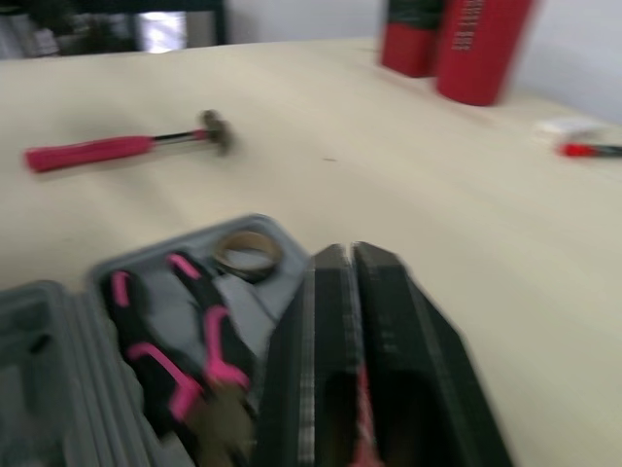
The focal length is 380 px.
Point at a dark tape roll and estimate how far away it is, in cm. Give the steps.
Pixel: (240, 240)
Edge pixels: (217, 242), (276, 267)
Size in the image = √((276 - 217)² + (267 - 242)²) = 64 px
Actual size ≈ 4.0 cm
Depth = focal length × actual size / size in the image = 380 × 4.0 / 64 = 23.8 cm
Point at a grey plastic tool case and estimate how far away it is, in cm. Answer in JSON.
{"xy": [137, 448], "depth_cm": 14.2}
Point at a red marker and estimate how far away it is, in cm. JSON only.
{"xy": [575, 150], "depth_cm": 41.0}
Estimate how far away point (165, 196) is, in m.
0.30
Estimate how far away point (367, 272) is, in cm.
7.6
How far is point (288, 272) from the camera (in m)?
0.23
